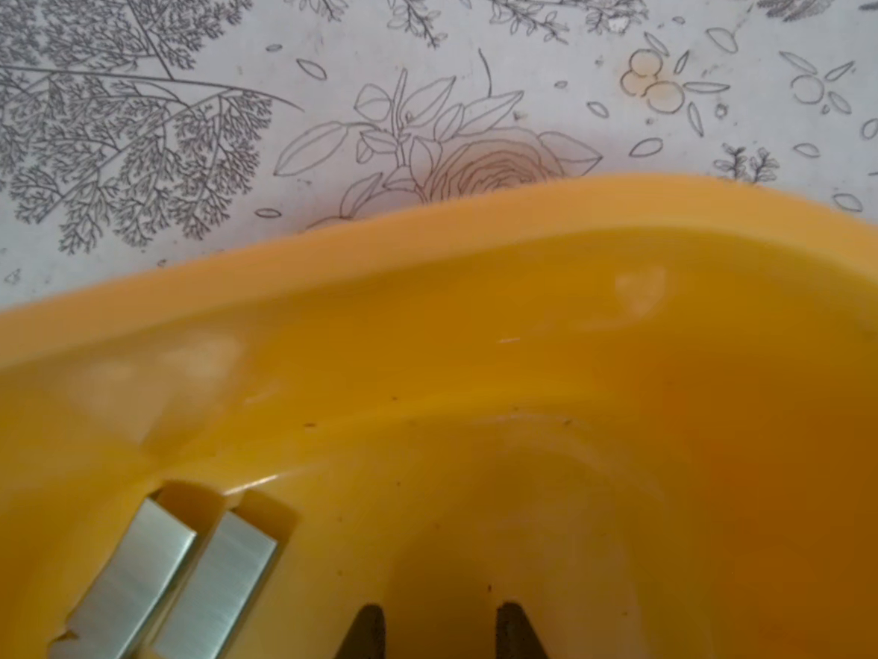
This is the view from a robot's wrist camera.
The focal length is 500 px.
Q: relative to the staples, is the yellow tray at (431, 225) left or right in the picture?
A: right
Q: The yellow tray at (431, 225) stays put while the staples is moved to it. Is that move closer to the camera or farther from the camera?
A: closer
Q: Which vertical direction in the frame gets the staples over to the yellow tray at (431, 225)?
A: up
